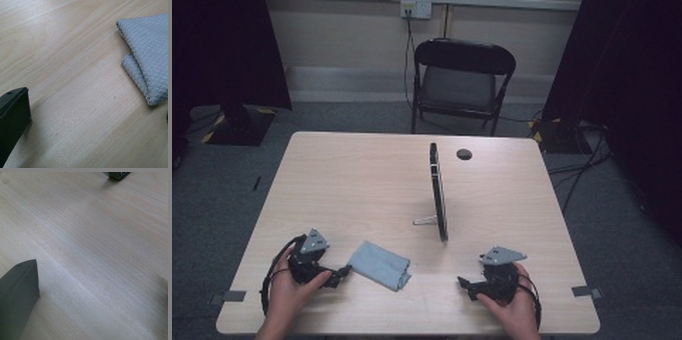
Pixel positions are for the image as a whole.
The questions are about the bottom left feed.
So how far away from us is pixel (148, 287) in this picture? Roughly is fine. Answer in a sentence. The distance from the camera to pixel (148, 287) is 10 centimetres.
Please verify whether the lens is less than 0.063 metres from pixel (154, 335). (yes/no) no
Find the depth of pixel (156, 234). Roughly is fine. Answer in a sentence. Pixel (156, 234) is at a depth of 12 centimetres.
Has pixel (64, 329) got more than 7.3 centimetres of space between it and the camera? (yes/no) yes
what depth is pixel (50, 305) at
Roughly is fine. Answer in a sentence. The camera is separated from pixel (50, 305) by 10 centimetres.
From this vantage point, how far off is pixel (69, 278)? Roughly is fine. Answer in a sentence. The depth of pixel (69, 278) is 11 centimetres.
